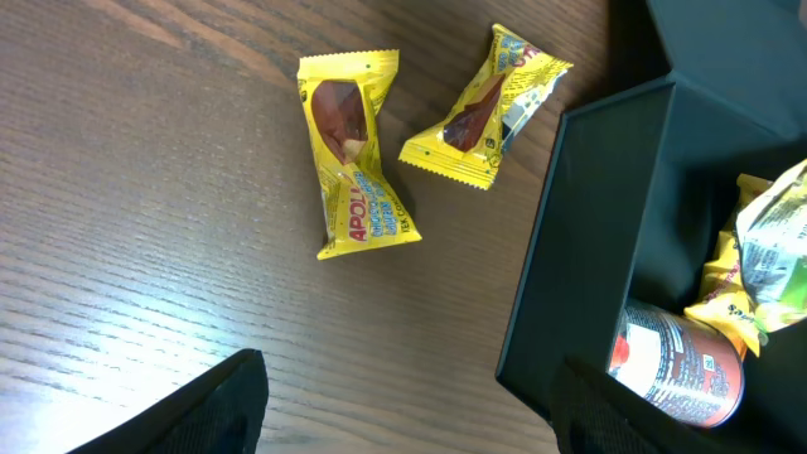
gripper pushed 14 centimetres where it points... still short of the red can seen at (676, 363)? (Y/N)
N
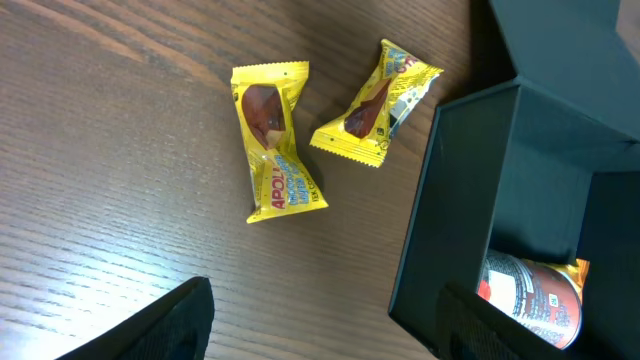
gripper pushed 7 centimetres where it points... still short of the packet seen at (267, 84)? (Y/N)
Y
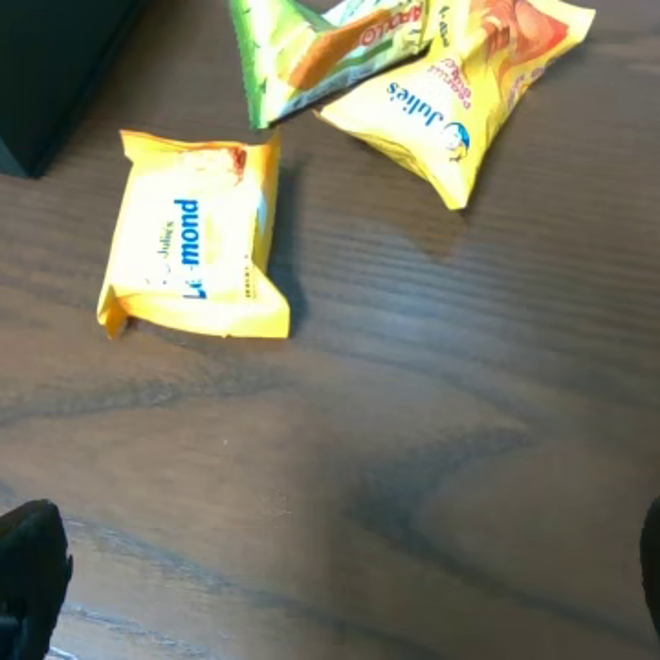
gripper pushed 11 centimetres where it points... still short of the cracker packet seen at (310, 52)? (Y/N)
Y
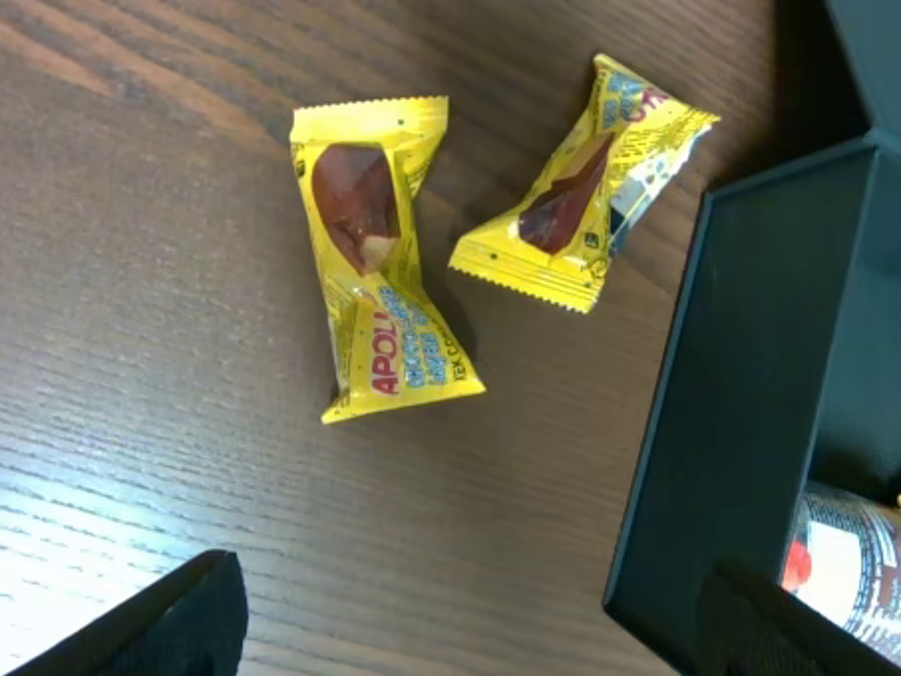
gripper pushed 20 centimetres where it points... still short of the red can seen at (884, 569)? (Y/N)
N
